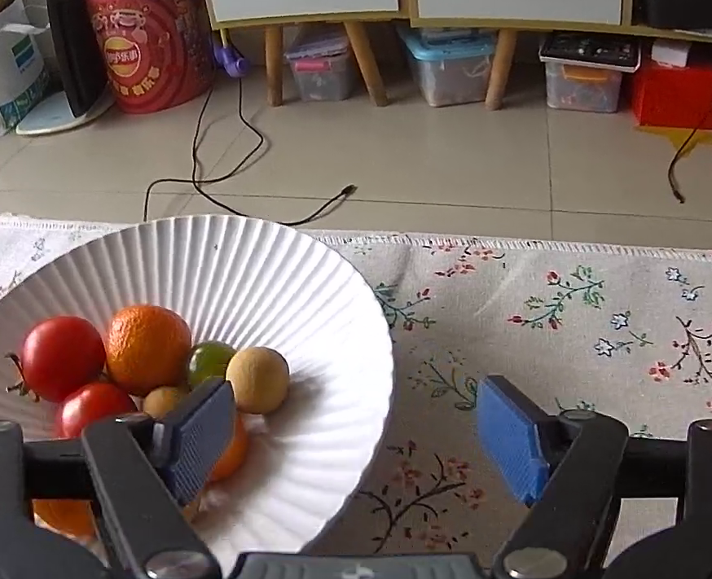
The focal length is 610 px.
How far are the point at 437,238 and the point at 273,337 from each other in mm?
109

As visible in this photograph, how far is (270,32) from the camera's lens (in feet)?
3.468

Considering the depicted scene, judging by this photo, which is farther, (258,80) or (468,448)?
(258,80)

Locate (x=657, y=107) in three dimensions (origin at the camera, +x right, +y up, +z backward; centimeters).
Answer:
(53.5, 31.5, -94.5)

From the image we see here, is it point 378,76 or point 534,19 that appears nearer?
point 534,19

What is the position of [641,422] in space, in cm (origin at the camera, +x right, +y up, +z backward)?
(11.7, -5.6, -22.7)

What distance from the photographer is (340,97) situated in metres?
1.145

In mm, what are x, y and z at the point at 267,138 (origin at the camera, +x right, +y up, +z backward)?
(-162, 275, -1080)

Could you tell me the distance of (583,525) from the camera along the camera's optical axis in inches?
2.51

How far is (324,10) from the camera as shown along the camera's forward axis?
0.978 metres

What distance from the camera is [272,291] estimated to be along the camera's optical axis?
0.270 m

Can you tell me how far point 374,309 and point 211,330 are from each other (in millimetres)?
82

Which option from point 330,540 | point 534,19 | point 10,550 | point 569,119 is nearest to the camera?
point 10,550

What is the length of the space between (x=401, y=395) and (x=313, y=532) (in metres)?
0.090

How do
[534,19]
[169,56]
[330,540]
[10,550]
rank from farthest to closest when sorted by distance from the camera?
[169,56], [534,19], [330,540], [10,550]

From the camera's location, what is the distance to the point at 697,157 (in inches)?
35.07

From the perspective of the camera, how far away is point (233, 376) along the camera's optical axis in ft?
0.729

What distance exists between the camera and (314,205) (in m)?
0.923

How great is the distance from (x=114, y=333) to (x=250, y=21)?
0.935 m

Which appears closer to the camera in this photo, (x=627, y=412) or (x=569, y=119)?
(x=627, y=412)

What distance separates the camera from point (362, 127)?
3.516ft

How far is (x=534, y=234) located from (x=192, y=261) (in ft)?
2.063

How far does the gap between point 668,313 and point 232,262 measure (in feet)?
0.686
